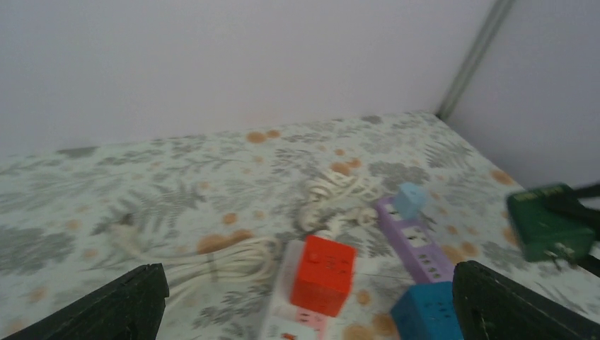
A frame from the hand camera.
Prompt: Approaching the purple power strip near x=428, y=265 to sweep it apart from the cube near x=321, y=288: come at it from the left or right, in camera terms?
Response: left

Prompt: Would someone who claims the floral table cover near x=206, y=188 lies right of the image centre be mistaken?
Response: yes

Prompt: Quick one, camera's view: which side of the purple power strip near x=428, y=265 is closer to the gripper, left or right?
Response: left

